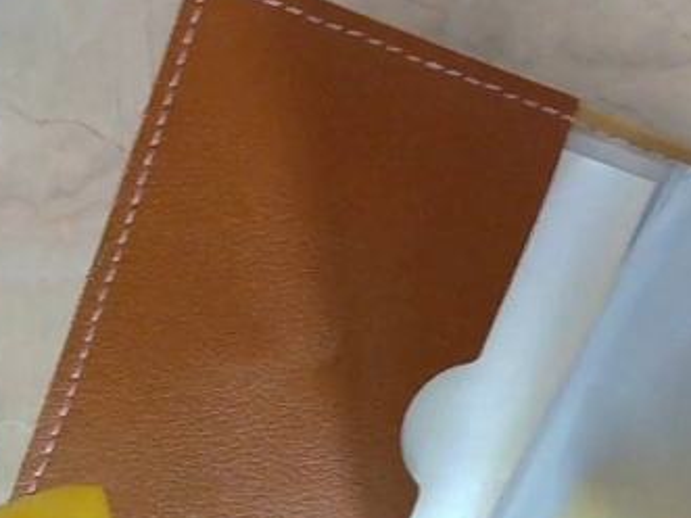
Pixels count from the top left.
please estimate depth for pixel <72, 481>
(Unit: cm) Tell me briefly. Roughly 12.5 cm.
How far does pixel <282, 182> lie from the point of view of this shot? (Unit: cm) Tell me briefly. Estimated at 11.6 cm.
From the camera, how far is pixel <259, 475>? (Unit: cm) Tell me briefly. About 12.6 cm from the camera.
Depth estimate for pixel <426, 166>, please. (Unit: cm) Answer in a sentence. It's roughly 11.7 cm from the lens.
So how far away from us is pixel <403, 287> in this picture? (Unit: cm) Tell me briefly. 12.1 cm.
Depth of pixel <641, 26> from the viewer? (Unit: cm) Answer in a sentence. That's 12.8 cm.
